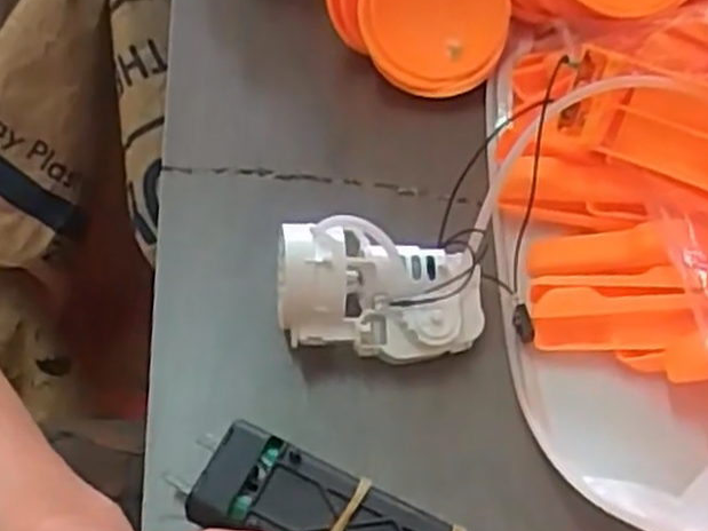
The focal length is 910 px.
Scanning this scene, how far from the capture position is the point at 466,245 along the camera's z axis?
1.031 feet

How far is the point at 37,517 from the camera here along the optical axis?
0.248 meters

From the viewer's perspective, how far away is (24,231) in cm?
67.9

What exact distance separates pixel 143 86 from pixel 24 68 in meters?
0.098

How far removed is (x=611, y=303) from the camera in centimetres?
30.9

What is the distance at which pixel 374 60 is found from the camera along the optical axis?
0.371 metres

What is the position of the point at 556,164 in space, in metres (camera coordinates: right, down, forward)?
(0.075, -0.037, 0.337)

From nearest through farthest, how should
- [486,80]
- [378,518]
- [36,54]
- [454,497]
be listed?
[378,518] → [454,497] → [486,80] → [36,54]

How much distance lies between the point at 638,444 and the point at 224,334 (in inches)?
5.72

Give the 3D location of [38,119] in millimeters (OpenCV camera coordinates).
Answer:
(-224, -103, 657)

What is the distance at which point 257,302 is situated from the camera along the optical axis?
12.90 inches

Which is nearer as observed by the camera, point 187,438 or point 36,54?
point 187,438

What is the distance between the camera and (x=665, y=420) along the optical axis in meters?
0.304

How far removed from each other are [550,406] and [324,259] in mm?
91

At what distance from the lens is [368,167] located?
1.175ft

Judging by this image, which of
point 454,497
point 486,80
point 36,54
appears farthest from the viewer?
point 36,54

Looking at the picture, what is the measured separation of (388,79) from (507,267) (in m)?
0.100

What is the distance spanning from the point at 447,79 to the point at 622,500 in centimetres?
18.1

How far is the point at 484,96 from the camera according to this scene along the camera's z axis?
37.4cm

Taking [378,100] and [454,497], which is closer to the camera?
[454,497]

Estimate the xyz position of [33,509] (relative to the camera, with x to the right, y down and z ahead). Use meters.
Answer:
(-0.087, 0.067, 0.250)

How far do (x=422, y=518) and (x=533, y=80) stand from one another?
0.188 metres

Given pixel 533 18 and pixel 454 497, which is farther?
pixel 533 18
